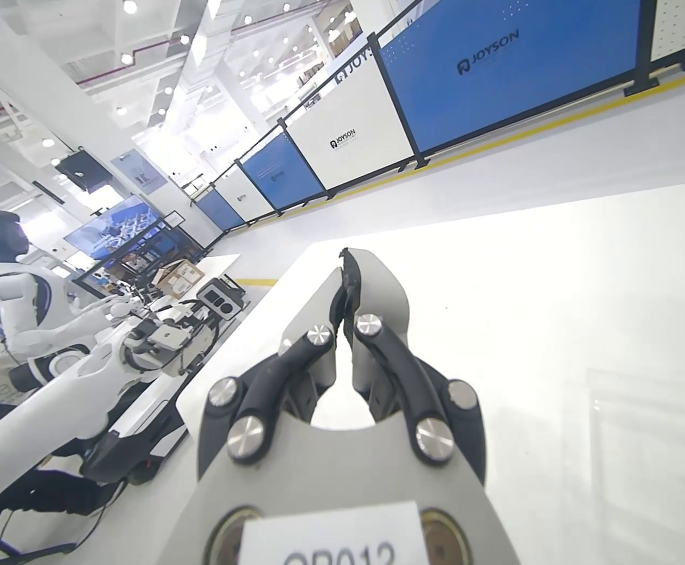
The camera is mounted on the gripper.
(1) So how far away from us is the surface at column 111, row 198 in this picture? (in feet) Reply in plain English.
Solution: Around 14.7 feet.
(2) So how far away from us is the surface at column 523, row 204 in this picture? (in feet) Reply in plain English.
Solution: Around 4.3 feet.
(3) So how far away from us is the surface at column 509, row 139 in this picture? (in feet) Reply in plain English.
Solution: Around 5.8 feet.
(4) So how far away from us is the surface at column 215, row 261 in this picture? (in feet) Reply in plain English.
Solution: Around 6.1 feet.
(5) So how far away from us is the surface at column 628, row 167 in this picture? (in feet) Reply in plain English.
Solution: Around 3.6 feet.
